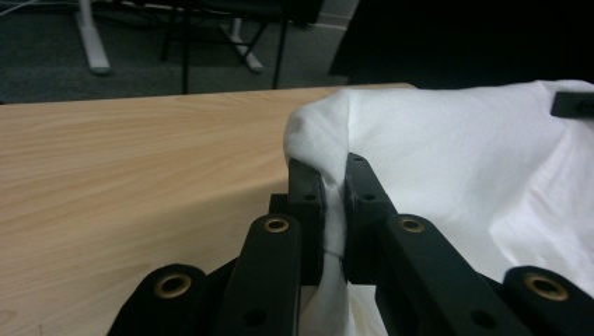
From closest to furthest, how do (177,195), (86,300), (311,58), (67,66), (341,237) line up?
(341,237)
(86,300)
(177,195)
(67,66)
(311,58)

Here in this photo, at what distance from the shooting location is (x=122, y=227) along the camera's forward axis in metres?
0.229

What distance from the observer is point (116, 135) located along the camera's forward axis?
0.945 feet

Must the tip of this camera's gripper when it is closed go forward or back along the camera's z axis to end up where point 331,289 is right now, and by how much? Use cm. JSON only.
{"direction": "back", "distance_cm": 3.2}

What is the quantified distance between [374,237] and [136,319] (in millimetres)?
55

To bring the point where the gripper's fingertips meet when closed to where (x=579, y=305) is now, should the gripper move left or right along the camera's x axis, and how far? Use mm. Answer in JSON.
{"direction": "right", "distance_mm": 38}

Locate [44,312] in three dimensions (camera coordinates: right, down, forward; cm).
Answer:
(-15.0, 8.6, 17.9)

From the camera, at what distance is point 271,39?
204.9 cm

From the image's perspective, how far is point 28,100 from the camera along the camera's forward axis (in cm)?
109.2

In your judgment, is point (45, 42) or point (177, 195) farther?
point (45, 42)

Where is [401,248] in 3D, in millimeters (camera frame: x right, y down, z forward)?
(22, 17, 63)

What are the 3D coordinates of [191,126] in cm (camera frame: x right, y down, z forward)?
(-11.5, -4.5, 32.9)

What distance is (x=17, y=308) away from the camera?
17.7 centimetres

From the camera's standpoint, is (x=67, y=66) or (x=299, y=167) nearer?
(x=299, y=167)

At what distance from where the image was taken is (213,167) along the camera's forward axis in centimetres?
29.8

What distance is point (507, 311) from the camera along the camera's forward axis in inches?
1.87

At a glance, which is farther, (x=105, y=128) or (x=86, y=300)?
(x=105, y=128)

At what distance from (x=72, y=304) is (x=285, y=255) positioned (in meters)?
0.195

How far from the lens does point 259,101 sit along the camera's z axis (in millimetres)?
404

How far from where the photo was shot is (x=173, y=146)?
30.1cm

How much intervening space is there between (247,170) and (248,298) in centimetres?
26.3

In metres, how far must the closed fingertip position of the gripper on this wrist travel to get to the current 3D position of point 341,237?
0.031

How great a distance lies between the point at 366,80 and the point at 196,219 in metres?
1.252

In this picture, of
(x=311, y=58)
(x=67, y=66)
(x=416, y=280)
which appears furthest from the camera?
(x=311, y=58)

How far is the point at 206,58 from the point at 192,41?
167mm

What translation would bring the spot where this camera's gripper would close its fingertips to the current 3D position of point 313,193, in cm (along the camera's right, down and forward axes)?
(-0.5, -0.1, -3.1)

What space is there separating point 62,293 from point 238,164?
0.564 ft
